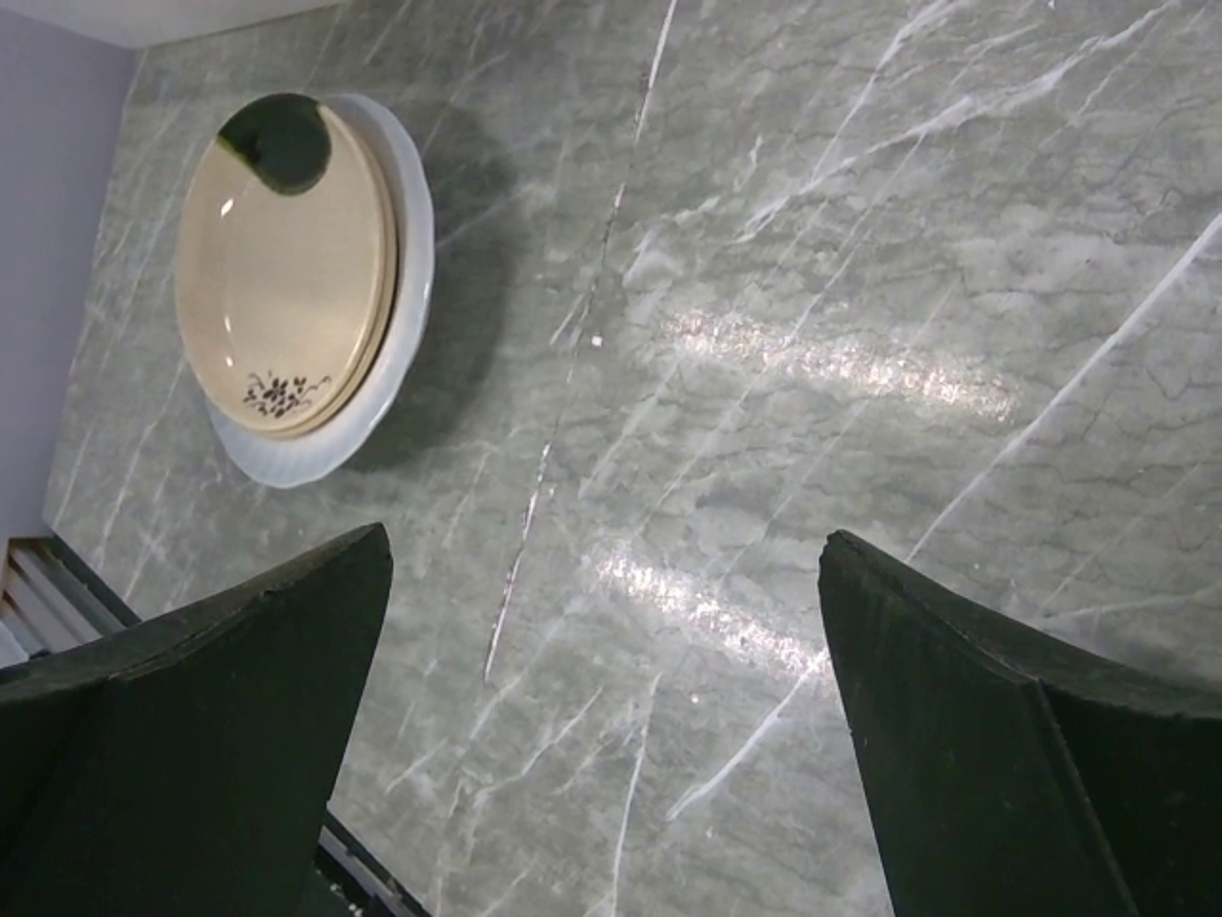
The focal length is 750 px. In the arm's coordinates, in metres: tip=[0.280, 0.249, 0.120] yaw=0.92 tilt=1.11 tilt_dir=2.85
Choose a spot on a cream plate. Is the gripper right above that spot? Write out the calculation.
Cream plate: pixel (281, 287)
Spot straight below the gripper: (814, 547)
Offset right in the picture ≈ -0.245 m
Offset up in the picture ≈ 0.122 m
Picture right, in the arm's axes = (cos(yaw), sin(yaw)) = (cos(0.92), sin(0.92)) = (0.606, 0.796)
Picture up, in the arm's axes = (-sin(yaw), cos(yaw)) = (-0.796, 0.606)
Move = offset right × picture right + offset up × picture up = -0.245 × (0.606, 0.796) + 0.122 × (-0.796, 0.606) = (-0.246, -0.121) m
New position = tip + move = (0.280, 0.249) + (-0.246, -0.121) = (0.034, 0.128) m
Length of the move = √((-0.246)² + (-0.121)²) = 0.274 m
Lined up (within 0.02 m)? 0.274 ≥ 0.02, so no
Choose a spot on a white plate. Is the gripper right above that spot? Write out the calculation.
White plate: pixel (277, 463)
Spot straight below the gripper: (814, 547)
Offset right in the picture ≈ -0.240 m
Offset up in the picture ≈ 0.037 m
Picture right, in the arm's axes = (cos(yaw), sin(yaw)) = (cos(0.92), sin(0.92)) = (0.606, 0.796)
Picture up, in the arm's axes = (-sin(yaw), cos(yaw)) = (-0.796, 0.606)
Move = offset right × picture right + offset up × picture up = -0.240 × (0.606, 0.796) + 0.037 × (-0.796, 0.606) = (-0.175, -0.169) m
New position = tip + move = (0.280, 0.249) + (-0.175, -0.169) = (0.105, 0.080) m
Length of the move = √((-0.175)² + (-0.169)²) = 0.243 m
Lined up (within 0.02 m)? 0.243 ≥ 0.02, so no
